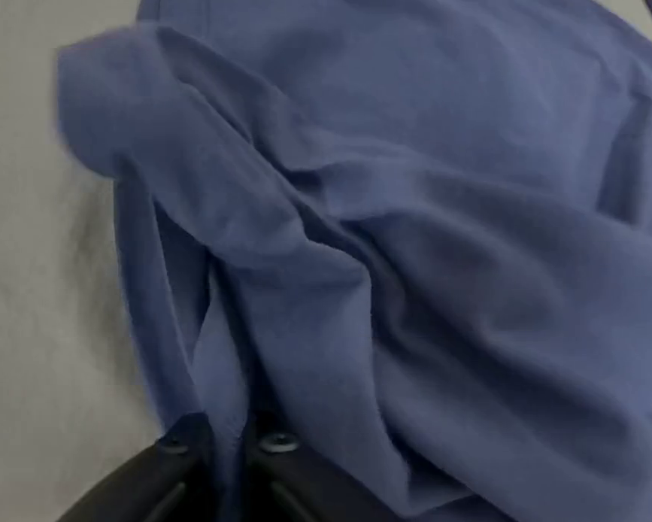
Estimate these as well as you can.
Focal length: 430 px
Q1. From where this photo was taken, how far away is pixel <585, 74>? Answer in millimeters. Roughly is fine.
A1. 206 mm

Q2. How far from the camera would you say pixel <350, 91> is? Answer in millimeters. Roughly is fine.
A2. 148 mm

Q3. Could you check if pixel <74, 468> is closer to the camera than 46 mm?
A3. no

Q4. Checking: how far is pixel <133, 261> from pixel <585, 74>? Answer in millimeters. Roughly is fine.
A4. 249 mm

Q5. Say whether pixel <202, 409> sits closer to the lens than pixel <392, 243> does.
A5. yes

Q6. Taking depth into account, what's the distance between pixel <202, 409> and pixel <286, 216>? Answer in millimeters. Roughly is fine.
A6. 52 mm

